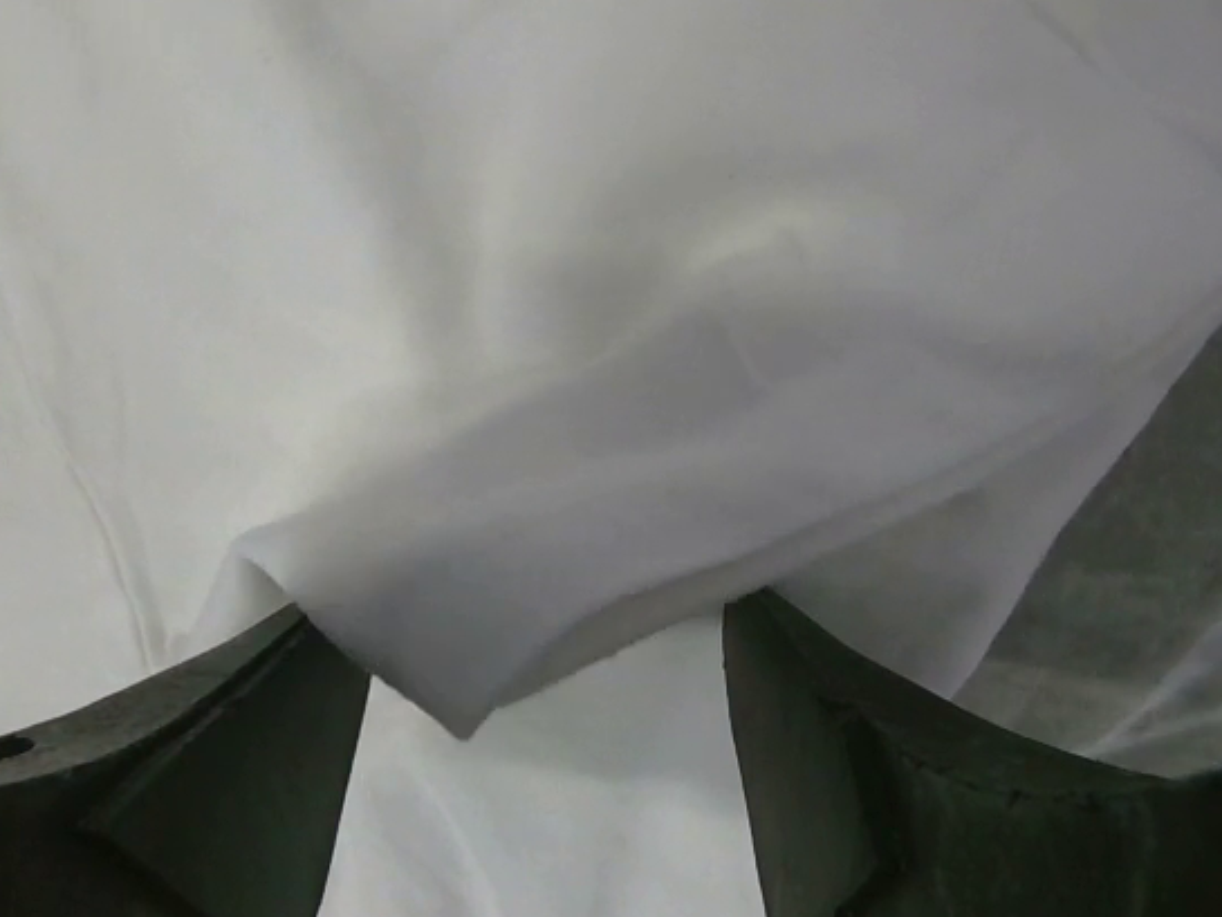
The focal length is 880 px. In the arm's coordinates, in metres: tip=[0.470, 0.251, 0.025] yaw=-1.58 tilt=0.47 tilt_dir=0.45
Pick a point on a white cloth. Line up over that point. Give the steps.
White cloth: at (501, 306)
Spot straight below the gripper: (545, 591)
Gap right in the image ~ -0.006 m
Gap up in the image ~ 0.048 m
Image right, in the arm's axes = (cos(yaw), sin(yaw)) = (cos(-1.58), sin(-1.58)) = (-0.009, -1.000)
Image up, in the arm's axes = (-sin(yaw), cos(yaw)) = (1.000, -0.009)
Move = gap right * image right + gap up * image up = -0.006 * (-0.009, -1.000) + 0.048 * (1.000, -0.009) = (0.048, 0.006) m
Goal = tip + move = (0.470, 0.251) + (0.048, 0.006) = (0.518, 0.257) m
Length of the move = sqrt(0.048**2 + 0.006**2) = 0.048 m
Lined up before the move (within 0.02 m)? 0.048 >= 0.02, so no
